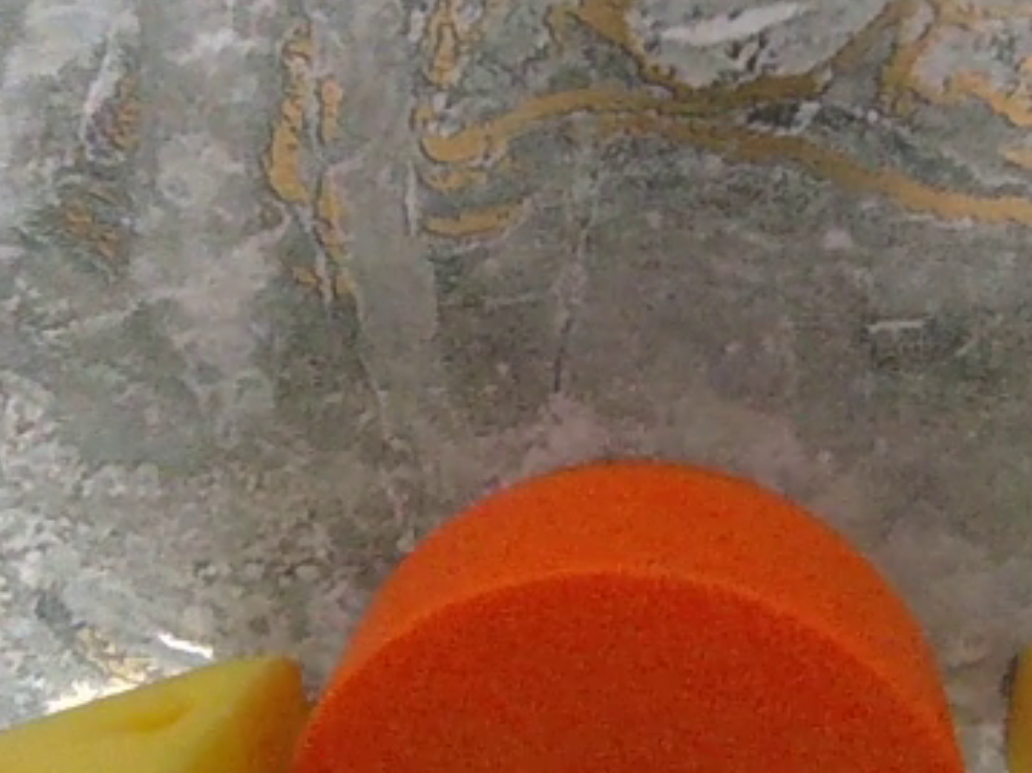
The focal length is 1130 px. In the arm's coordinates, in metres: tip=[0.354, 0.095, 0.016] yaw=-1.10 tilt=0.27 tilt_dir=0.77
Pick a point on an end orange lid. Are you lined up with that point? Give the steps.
End orange lid: at (630, 722)
Spot straight below the gripper: (663, 702)
Gap right in the image ≈ 0.000 m
Gap up in the image ≈ 0.009 m
Image right, in the arm's axes = (cos(yaw), sin(yaw)) = (cos(-1.10), sin(-1.10)) = (0.454, -0.891)
Image up, in the arm's axes = (-sin(yaw), cos(yaw)) = (0.891, 0.454)
Move = gap right · image right + gap up · image up = 0.000 · (0.454, -0.891) + 0.009 · (0.891, 0.454) = (0.008, 0.004) m
Goal = tip + move = (0.354, 0.095) + (0.008, 0.004) = (0.362, 0.099) m
Distance to move = √(0.008² + 0.004²) = 0.009 m
Lined up (within 0.02 m)? 0.009 < 0.02, so yes
